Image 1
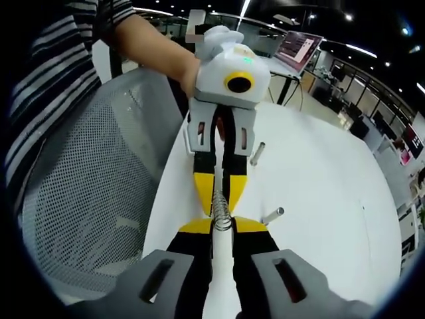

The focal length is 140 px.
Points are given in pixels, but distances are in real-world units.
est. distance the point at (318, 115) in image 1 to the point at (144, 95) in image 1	377.2cm
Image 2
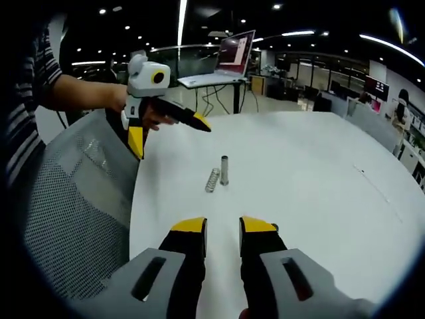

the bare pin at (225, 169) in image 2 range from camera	23.6cm
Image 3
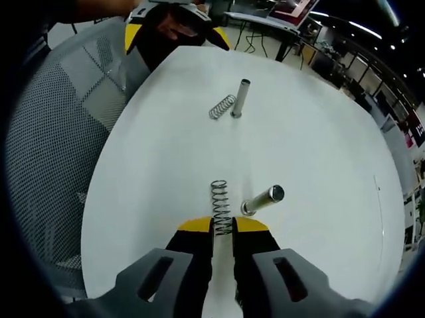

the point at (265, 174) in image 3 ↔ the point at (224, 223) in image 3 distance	7.2cm
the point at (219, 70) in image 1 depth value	10.5cm
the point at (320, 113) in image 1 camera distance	286.3cm
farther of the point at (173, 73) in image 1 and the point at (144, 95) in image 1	the point at (144, 95) in image 1
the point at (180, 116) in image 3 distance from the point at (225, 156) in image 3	8.4cm
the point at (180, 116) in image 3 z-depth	18.3cm
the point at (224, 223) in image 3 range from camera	12.2cm
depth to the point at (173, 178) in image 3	13.8cm
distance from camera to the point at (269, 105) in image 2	366.3cm
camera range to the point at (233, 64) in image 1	9.9cm
